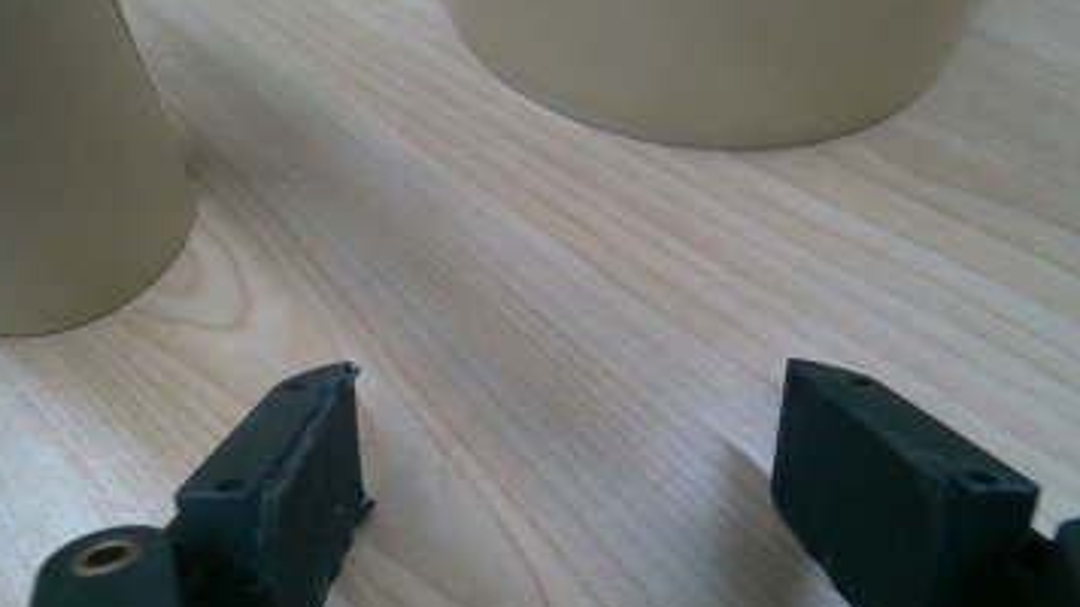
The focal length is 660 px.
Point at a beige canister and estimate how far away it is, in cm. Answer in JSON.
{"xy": [711, 71], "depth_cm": 12.9}
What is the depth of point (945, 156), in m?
0.144
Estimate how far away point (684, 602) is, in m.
0.098
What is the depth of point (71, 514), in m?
0.104
